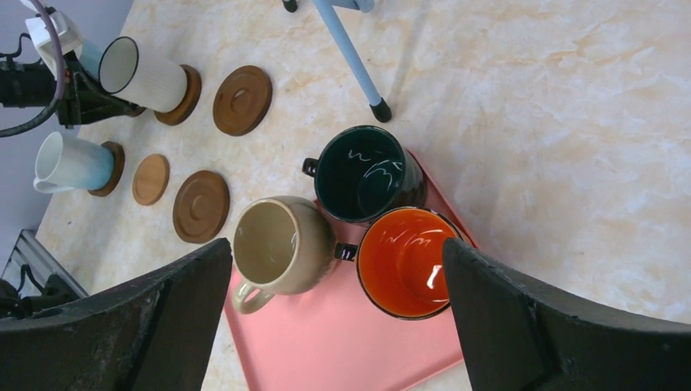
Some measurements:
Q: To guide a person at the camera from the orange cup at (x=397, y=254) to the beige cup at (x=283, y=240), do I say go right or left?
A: left
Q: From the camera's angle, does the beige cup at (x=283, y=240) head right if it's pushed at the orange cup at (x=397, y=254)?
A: yes
